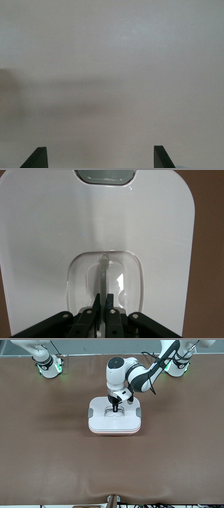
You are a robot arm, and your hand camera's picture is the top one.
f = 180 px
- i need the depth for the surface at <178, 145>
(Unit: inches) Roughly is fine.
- 26 inches
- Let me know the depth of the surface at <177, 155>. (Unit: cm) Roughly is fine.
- 66 centimeters
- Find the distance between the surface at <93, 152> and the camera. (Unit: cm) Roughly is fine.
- 67 centimeters
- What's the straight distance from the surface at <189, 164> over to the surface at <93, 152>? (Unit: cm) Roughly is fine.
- 36 centimeters
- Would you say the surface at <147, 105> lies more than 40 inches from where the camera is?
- no
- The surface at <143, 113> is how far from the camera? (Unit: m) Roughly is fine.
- 0.64 meters
